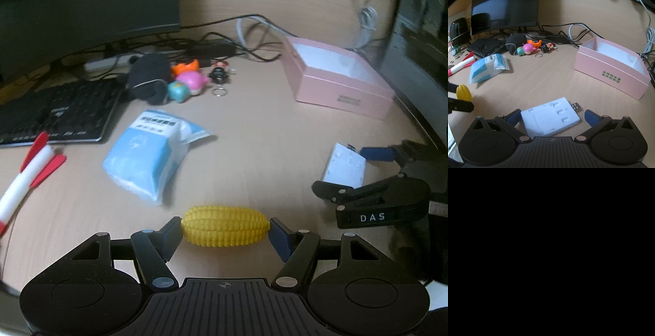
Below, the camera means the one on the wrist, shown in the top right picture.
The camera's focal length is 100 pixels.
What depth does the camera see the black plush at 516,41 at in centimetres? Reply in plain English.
The black plush at 516,41 is at a depth of 29.6 cm.
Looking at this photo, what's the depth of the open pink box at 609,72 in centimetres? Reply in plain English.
Looking through the camera, the open pink box at 609,72 is about 19.3 cm away.
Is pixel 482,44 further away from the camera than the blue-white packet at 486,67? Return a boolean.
true
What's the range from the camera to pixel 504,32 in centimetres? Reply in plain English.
Seen from the camera, pixel 504,32 lies at a depth of 53.4 cm.
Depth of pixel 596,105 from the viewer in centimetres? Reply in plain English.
Pixel 596,105 is at a depth of 16.9 cm.
